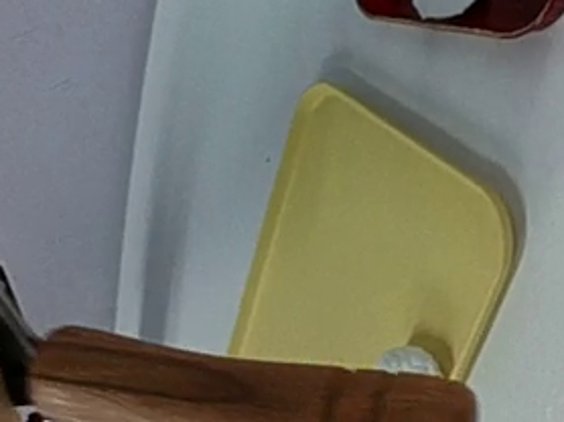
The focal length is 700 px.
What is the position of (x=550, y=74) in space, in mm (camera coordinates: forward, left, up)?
(319, -131, 66)

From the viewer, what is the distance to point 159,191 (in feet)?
2.540

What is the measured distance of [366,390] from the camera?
0.483ft

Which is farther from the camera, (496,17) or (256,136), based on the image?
(256,136)

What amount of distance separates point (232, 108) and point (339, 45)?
0.168 meters

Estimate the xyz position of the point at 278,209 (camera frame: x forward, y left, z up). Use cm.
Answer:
(53.5, 0.2, 0.1)

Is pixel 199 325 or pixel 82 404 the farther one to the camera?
pixel 199 325

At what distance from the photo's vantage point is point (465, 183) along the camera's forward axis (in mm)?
357

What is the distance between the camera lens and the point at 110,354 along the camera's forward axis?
171mm

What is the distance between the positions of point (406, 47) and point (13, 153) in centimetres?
56.1

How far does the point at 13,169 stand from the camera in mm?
809

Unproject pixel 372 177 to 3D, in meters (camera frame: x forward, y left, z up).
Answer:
(0.440, -0.057, 0.021)

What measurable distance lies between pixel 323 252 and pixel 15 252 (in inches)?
19.93

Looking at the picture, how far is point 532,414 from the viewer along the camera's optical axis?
0.322 m

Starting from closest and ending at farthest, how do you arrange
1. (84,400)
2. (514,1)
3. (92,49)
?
(84,400)
(514,1)
(92,49)

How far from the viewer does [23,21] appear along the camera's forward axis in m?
0.768

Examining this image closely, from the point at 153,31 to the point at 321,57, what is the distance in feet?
1.310

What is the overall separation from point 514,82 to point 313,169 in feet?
0.629

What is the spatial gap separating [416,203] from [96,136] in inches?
21.70

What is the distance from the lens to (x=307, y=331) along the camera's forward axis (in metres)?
0.499

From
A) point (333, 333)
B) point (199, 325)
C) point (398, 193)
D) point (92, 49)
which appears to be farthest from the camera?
point (92, 49)

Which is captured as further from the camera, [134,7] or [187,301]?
[134,7]

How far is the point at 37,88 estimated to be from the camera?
799mm
